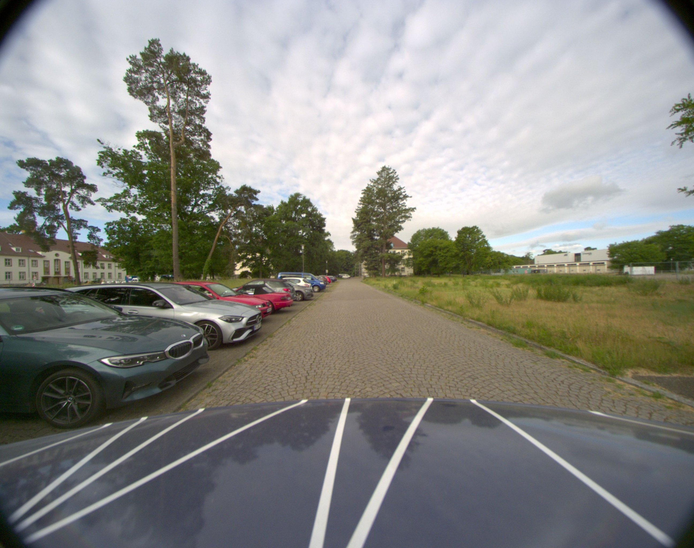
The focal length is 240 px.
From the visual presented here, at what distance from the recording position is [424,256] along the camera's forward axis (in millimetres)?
69965

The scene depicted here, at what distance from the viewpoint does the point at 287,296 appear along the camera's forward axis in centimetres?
1088

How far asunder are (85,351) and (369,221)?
63274 mm

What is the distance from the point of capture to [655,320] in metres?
6.58

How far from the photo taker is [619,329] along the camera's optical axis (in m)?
6.07

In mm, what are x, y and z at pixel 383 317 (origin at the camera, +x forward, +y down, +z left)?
(8959, 1486, -1287)

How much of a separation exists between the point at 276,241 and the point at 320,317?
183 ft

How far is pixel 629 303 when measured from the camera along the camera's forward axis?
969 centimetres

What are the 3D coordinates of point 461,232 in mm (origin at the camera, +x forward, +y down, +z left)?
(54294, -9720, -25313)

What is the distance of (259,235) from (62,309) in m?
59.9

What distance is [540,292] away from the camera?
1155 centimetres

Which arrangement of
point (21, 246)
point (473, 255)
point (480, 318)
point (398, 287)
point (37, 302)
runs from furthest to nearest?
point (21, 246), point (473, 255), point (398, 287), point (480, 318), point (37, 302)

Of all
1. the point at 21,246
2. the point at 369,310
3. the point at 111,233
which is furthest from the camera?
the point at 21,246

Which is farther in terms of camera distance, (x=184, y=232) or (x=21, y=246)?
(x=21, y=246)

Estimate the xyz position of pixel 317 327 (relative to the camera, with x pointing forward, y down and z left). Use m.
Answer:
(7.80, 1.64, 1.00)

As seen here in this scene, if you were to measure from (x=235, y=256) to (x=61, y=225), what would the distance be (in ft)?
88.9

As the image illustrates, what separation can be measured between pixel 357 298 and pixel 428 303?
509cm

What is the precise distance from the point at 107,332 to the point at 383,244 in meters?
62.8

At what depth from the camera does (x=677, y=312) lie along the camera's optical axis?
24.1 ft

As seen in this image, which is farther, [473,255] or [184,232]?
[473,255]

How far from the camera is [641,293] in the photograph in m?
11.5

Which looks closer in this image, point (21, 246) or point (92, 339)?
point (92, 339)

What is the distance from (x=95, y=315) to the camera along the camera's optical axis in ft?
13.0
